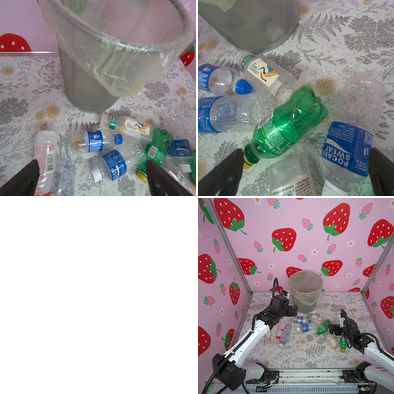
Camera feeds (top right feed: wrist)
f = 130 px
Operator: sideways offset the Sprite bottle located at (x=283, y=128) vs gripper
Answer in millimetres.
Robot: 29mm to the left.
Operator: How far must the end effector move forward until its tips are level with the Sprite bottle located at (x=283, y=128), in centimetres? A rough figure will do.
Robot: ~7cm.
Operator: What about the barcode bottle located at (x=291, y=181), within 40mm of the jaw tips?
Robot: No.
